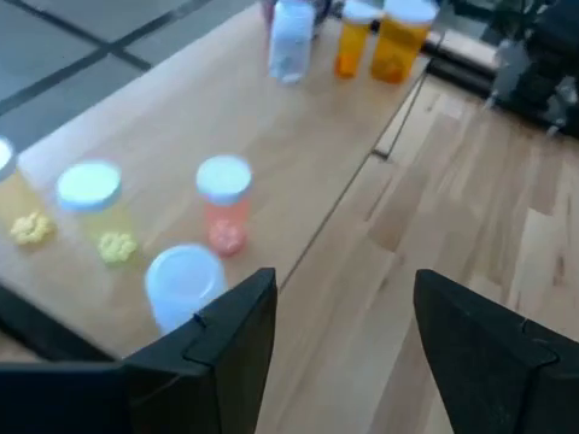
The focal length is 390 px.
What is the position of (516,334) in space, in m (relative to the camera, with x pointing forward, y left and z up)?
(0.066, -0.040, -0.021)

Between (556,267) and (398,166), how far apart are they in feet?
0.746

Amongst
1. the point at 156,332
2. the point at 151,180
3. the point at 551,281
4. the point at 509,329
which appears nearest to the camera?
the point at 509,329

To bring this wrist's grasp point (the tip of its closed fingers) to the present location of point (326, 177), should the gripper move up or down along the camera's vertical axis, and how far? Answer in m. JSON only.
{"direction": "up", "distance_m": 0.049}

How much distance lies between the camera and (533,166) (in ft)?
1.800

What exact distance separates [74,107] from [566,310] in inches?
76.63

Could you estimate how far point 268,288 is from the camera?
91mm

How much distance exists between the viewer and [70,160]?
0.272 metres

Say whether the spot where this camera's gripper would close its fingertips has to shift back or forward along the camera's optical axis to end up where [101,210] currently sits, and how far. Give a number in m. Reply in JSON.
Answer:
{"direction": "forward", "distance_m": 0.077}

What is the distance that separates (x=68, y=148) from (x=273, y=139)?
0.143m

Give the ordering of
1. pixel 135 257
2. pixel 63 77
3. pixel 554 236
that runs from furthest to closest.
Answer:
1. pixel 63 77
2. pixel 554 236
3. pixel 135 257

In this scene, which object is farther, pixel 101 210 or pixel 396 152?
pixel 396 152

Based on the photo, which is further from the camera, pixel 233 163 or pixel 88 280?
pixel 88 280

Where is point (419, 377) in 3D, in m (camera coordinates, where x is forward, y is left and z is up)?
(0.350, -0.120, -0.149)

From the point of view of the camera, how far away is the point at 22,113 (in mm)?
1726

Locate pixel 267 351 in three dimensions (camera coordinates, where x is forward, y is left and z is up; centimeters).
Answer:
(9.2, 0.5, -3.2)

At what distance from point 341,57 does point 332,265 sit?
20.7cm

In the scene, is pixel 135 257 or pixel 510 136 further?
pixel 510 136

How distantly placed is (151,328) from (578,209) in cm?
56.0

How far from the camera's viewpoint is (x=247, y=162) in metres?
0.289

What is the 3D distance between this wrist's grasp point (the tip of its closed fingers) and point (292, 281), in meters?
0.293

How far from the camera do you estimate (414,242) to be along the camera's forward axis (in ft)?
1.458

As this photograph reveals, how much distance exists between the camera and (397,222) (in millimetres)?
459

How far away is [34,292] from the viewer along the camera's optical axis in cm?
21.4

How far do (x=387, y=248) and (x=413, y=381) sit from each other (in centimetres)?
14.4

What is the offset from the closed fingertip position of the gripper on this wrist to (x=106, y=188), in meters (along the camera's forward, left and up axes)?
(0.076, 0.101, 0.033)

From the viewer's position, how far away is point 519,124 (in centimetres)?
60.6
